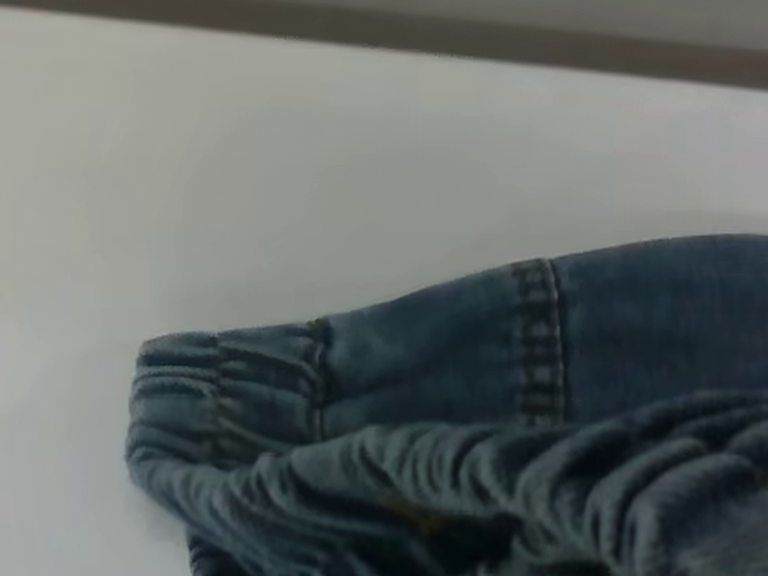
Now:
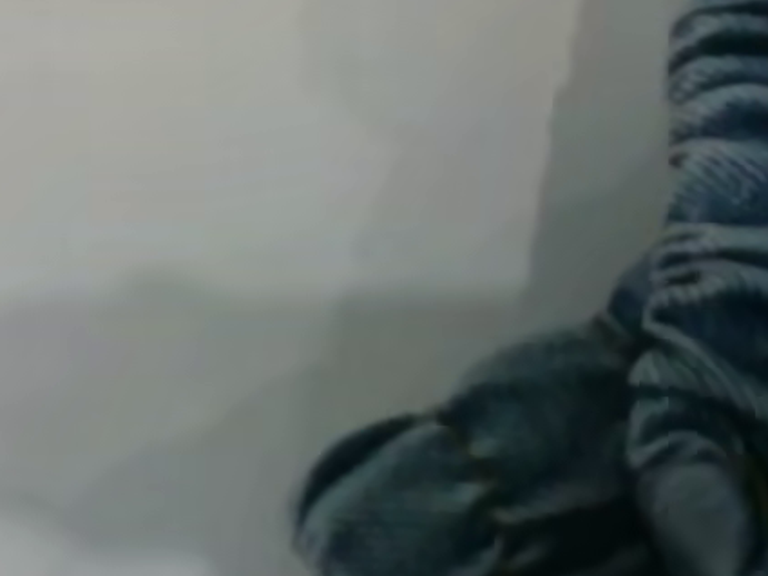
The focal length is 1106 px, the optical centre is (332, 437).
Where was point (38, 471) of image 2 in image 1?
[106, 395]
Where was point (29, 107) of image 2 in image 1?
[135, 237]
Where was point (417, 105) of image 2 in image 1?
[310, 262]
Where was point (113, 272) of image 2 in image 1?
[156, 314]
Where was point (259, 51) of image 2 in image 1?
[242, 227]
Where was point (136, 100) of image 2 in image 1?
[182, 241]
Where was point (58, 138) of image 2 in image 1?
[145, 252]
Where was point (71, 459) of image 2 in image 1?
[121, 392]
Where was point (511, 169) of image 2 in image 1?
[349, 297]
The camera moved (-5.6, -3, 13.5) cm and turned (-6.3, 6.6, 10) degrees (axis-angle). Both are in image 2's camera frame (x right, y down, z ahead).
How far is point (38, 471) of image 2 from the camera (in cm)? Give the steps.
Same point in image 1: (106, 395)
Lens distortion: small
Without the rotation = (106, 395) rotated by (6.3, -6.6, -10) degrees = (-47, 323)
Disparity in y = 323 - 471 = -148 px
Pixels from centre = 323 - 437 = -114 px
Depth = (focal length × move down - pixels from centre × move ahead) / disparity = (1106 × (-3) - (-114) × 13.5) / (-148) = (-3318 - (-1539)) / (-148) = -1779 / (-148) = 12.0 cm
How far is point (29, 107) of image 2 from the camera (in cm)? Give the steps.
Same point in image 1: (135, 237)
Lens distortion: small
Without the rotation = (135, 237) rotated by (6.3, -6.6, -10) degrees = (-51, 152)
Disparity in x = -51 - 29 = -80 px
Pixels from centre = -51 - 332 = -383 px
Depth = (focal length × move right - pixels from centre × move ahead) / disparity = (1106 × (-5.6) - (-383) × 13.5) / (-80) = (-6193.6 - (-5170.5)) / (-80) = -1023.1 / (-80) = 12.8 cm
